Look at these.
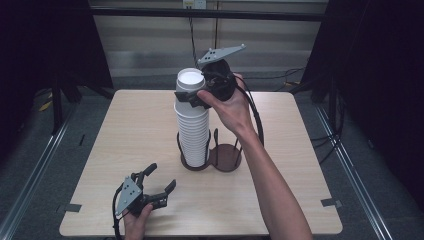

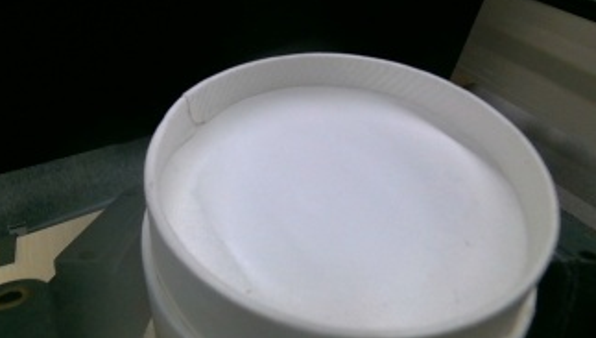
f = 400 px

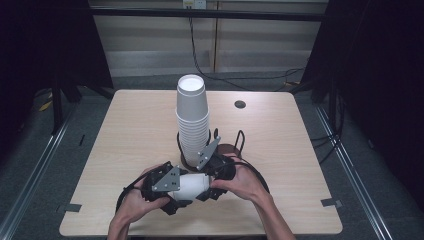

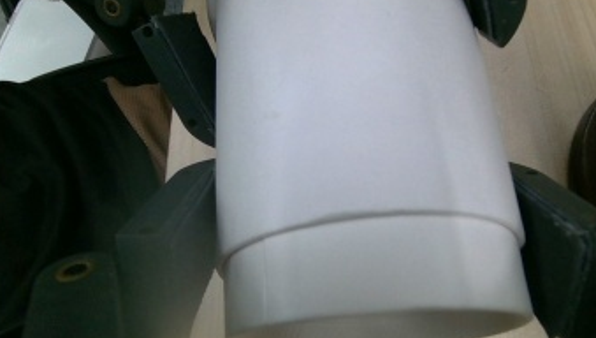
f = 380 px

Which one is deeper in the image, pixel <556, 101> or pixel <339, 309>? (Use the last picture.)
pixel <556, 101>
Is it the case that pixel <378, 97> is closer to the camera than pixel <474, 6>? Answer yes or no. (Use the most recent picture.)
yes
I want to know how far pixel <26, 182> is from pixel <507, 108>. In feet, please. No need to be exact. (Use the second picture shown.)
6 ft
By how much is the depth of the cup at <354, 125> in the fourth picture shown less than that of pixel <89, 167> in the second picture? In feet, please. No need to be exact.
5 ft
